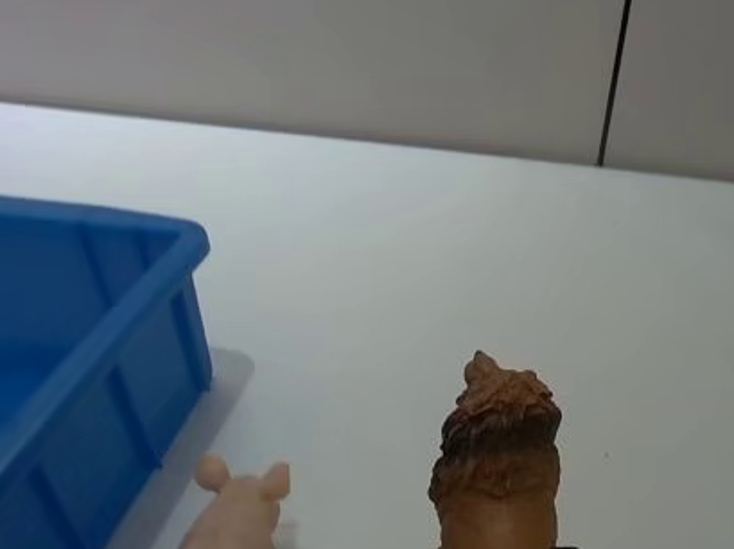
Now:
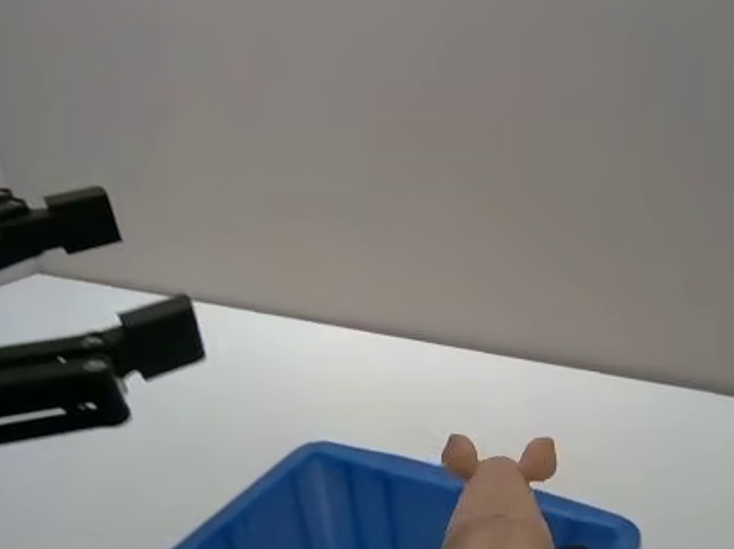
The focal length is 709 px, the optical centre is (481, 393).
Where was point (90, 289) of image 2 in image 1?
out of view
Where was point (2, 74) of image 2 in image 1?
out of view
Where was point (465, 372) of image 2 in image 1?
[87, 135]
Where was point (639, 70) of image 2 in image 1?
out of view
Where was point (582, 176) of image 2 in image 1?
out of view
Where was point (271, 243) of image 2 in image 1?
out of view
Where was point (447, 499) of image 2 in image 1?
out of view
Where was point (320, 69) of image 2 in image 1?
out of view
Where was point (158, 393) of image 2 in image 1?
out of view
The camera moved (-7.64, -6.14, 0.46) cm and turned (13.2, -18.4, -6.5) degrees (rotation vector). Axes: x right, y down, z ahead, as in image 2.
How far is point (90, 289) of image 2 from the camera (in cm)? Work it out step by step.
Same point in image 1: out of view, so can't triangulate
Depth by eye: about 79.2 cm
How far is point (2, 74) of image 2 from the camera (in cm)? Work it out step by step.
Same point in image 1: out of view, so can't triangulate
Depth by eye: about 73.7 cm
